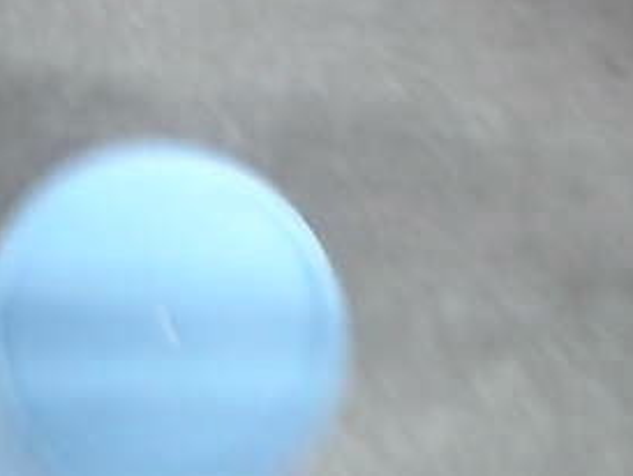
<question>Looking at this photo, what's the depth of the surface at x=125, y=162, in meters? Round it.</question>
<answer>~0.17 meters.</answer>
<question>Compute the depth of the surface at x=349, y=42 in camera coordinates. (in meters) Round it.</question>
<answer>~0.31 meters.</answer>
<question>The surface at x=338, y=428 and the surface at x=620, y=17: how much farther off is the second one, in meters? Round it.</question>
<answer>~0.05 meters.</answer>
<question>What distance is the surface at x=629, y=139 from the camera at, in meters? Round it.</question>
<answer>~0.32 meters.</answer>
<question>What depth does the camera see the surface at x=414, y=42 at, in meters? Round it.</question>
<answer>~0.31 meters.</answer>
